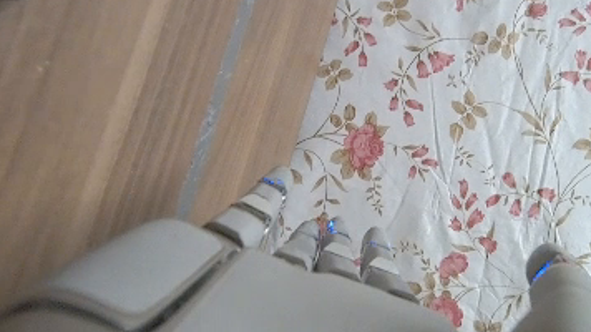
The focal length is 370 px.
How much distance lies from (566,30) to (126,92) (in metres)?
0.582

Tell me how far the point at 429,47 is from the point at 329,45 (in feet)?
0.473

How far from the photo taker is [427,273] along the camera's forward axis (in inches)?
18.93

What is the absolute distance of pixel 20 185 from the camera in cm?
14.0

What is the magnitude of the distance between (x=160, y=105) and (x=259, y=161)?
184mm

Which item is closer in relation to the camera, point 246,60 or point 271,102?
point 246,60

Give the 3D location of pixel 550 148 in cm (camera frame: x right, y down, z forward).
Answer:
(36.4, -2.4, 47.3)

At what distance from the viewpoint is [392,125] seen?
0.515m

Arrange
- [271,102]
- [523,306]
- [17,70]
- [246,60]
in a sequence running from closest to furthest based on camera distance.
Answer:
[17,70], [246,60], [271,102], [523,306]

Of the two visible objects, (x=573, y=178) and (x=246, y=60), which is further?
(x=573, y=178)

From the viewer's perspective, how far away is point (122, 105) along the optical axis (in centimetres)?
17.6

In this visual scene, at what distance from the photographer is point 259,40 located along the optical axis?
0.990 feet

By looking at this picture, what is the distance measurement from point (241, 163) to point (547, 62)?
458 millimetres

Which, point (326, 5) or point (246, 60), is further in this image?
point (326, 5)

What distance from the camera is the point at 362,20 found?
541 millimetres

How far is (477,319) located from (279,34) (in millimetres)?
418

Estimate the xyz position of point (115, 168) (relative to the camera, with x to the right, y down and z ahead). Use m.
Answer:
(-0.077, 0.002, 0.181)

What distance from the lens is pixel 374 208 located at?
1.654 ft

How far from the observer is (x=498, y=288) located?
463 millimetres

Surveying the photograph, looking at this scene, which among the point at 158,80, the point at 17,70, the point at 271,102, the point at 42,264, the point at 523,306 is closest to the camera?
the point at 17,70

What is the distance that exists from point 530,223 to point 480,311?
0.442ft

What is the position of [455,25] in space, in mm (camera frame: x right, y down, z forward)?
(235, -190, 519)

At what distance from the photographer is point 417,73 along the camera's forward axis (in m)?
0.519
